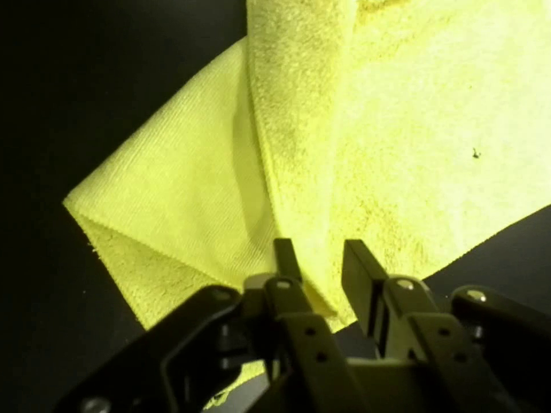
* **the surface at <381, 322> camera range (inches):** 5.3
* **the surface at <435, 55> camera range (inches):** 10.0
* **the towel near <437, 121> camera range (inches):** 10.3
* **the surface at <244, 175> camera range (inches):** 8.9
* **the surface at <240, 298> camera range (inches):** 4.8
* **the surface at <481, 45> camera range (inches):** 10.2
* **the surface at <135, 327> depth estimate (inches):** 10.5
* **camera range to the surface at <119, 234> (inches):** 8.6
